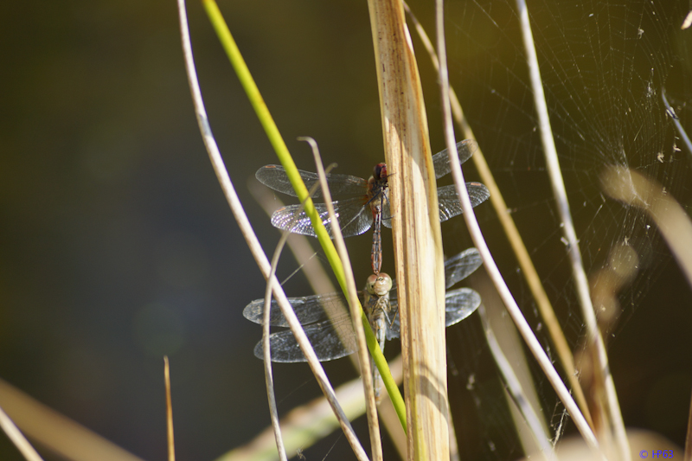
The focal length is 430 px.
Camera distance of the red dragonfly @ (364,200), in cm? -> Looks like 11.0 cm.
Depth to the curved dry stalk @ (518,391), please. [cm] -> Roughly 9.7 cm.
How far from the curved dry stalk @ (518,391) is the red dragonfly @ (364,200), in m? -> ~0.058 m
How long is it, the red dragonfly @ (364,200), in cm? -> It measures roughly 5.3 cm.
